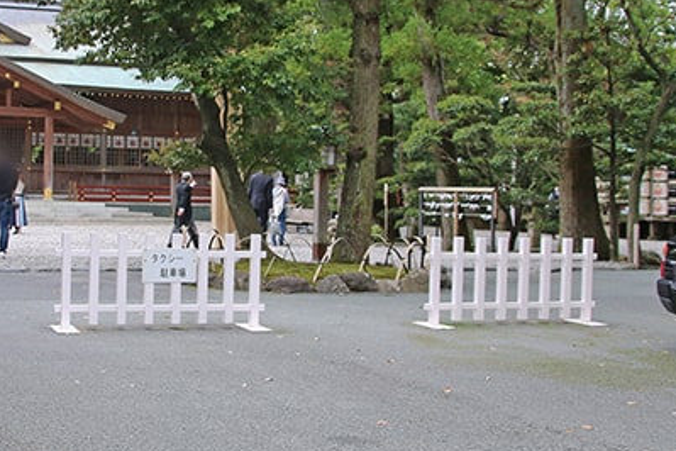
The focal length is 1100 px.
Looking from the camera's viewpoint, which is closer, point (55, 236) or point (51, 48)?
point (55, 236)

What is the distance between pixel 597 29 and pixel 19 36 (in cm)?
2258

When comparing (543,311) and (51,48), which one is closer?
(543,311)

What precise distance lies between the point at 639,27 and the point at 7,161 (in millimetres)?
13203

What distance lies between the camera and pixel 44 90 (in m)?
31.6

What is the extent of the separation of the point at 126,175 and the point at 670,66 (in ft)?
66.9

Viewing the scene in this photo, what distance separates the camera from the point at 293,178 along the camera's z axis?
35.4 meters

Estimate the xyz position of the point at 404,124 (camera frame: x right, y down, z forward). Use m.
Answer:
(1.66, -2.58, 28.19)

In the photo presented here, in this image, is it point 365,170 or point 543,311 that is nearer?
point 543,311

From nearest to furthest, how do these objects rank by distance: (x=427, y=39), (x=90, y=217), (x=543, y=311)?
(x=543, y=311), (x=427, y=39), (x=90, y=217)

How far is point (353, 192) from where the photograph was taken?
18.9 metres

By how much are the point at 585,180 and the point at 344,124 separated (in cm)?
690

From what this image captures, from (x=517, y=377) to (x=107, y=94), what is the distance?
28753 millimetres

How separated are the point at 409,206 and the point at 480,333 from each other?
11.3 m

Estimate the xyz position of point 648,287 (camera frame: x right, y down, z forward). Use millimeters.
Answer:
(5145, 1021, 18878)

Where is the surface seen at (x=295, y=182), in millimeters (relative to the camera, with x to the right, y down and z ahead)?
(-1421, -1437, 36236)

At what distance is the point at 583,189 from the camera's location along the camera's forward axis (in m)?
23.5

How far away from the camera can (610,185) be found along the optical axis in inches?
940

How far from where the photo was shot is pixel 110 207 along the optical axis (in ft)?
118

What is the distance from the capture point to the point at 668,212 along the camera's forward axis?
31.9 m

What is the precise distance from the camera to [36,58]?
37580 millimetres

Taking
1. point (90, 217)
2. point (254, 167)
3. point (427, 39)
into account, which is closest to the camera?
point (254, 167)

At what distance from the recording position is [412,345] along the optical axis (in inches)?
443
